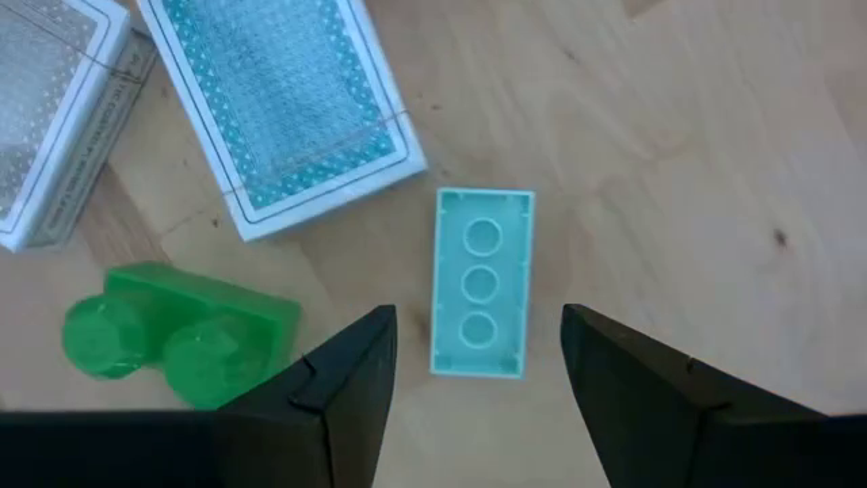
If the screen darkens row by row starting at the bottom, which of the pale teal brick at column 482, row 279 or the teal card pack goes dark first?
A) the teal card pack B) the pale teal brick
B
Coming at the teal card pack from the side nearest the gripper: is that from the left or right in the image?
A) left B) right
B
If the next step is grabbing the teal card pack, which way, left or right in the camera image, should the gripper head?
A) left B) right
A
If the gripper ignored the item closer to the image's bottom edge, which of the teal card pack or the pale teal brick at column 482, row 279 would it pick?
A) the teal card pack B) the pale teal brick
A
